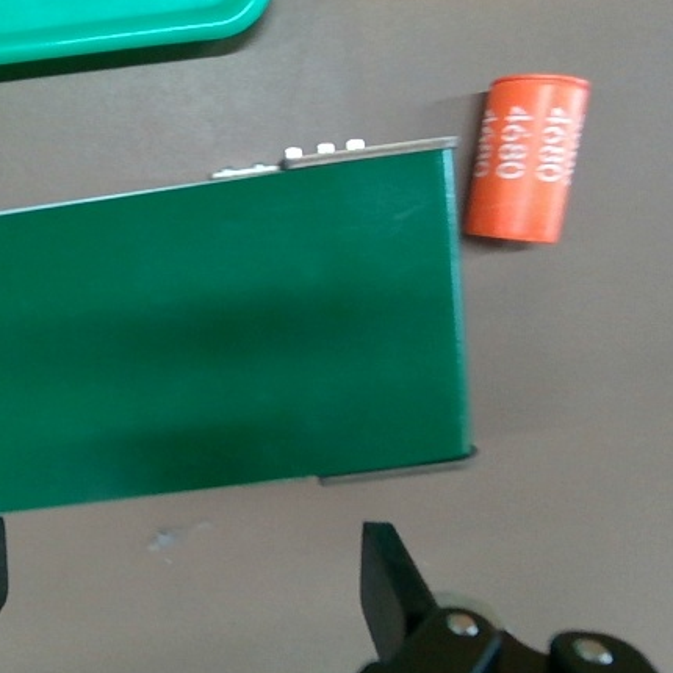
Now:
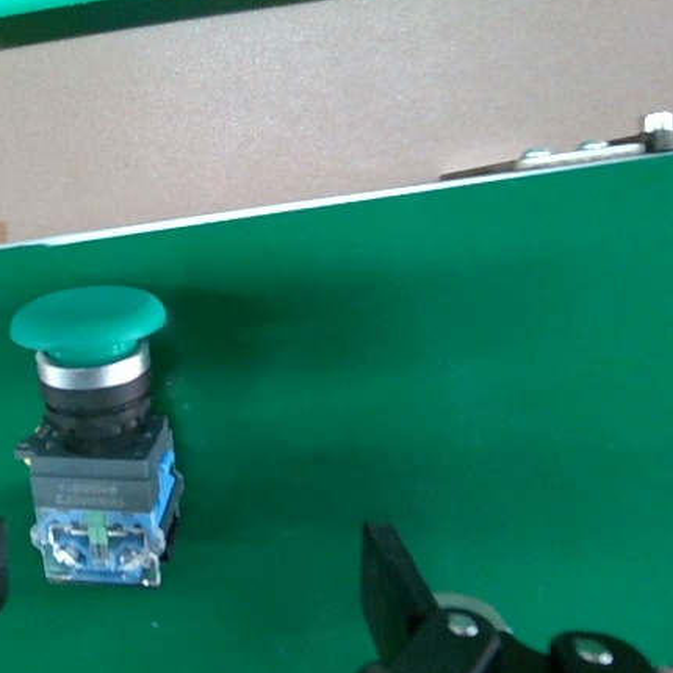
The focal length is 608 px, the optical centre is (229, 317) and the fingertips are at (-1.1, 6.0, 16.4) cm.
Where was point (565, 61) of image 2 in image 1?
[283, 109]
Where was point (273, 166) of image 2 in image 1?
[100, 175]
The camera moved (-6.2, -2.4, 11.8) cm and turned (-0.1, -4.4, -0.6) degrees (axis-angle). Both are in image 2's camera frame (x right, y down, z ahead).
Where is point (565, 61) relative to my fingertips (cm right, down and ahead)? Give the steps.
Match in image 1: (283, 109)
Lens distortion: small
With the camera's turn undone = (283, 109) rotated by (0.1, 4.4, 0.6) degrees = (333, 107)
Parallax in x = 333 - 565 = -232 px
Pixels from centre = 333 - 229 = 104 px
Depth = (focal length × move right - pixels from centre × move ahead) / parallax = (608 × (-6.2) - 104 × 11.8) / (-232) = (-3769.6 - 1227.2) / (-232) = -4996.8 / (-232) = 21.5 cm
Right of the camera ≈ 12.0 cm
Down from the camera ≈ -9.2 cm
From the fingertips = (right, down, depth) - fingertips = (12.0, -9.2, 21.5) - (-1.1, 6.0, 16.4) = (13.1, -15.2, 5.1) cm
Between the fingers? no
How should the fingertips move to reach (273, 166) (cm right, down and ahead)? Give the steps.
Match in image 1: (100, 175)
Lens distortion: small
With the camera's turn undone = (100, 175) rotated by (0.1, 4.4, 0.6) degrees = (150, 175)
Parallax in x = 150 - 273 = -123 px
Pixels from centre = 150 - 229 = -79 px
Depth = (focal length × move right - pixels from centre × move ahead) / parallax = (608 × (-6.2) - (-79) × 11.8) / (-123) = (-3769.6 - (-932.2)) / (-123) = -2837.4 / (-123) = 23.1 cm
Right of the camera = (x - centre x) × depth / focal length = (273 - 229) × 23.1 / 608 = 1.7 cm
Down from the camera = (y - centre y) × depth / focal length = (166 - 317) × 23.1 / 608 = -5.7 cm
From the fingertips = (right, down, depth) - fingertips = (1.7, -5.7, 23.1) - (-1.1, 6.0, 16.4) = (2.8, -11.7, 6.7) cm
Between the fingers? no
